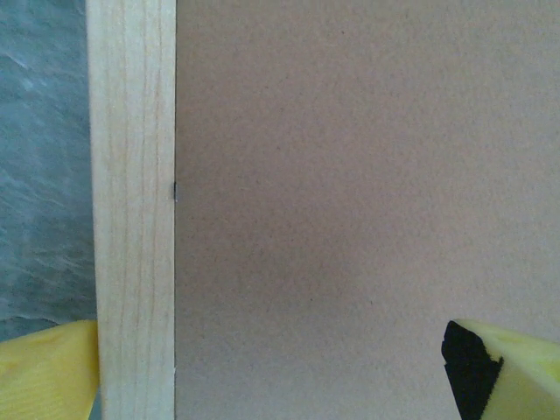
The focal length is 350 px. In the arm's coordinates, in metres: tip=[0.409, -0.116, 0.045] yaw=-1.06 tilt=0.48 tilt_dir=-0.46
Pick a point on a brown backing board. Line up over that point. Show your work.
Brown backing board: pixel (368, 177)
Where the gripper would land: (245, 292)
Error right in the image ≈ 0.047 m
Error up in the image ≈ 0.039 m
Image right, in the arm's axes = (cos(yaw), sin(yaw)) = (cos(-1.06), sin(-1.06)) = (0.489, -0.872)
Image up, in the arm's axes = (-sin(yaw), cos(yaw)) = (0.872, 0.489)
Move = error right × image right + error up × image up = 0.047 × (0.489, -0.872) + 0.039 × (0.872, 0.489) = (0.057, -0.022) m
New position = tip + move = (0.409, -0.116) + (0.057, -0.022) = (0.466, -0.138) m
Length of the move = √(0.057² + (-0.022)²) = 0.061 m
Lined up before moving (within 0.02 m)? 0.061 ≥ 0.02, so no
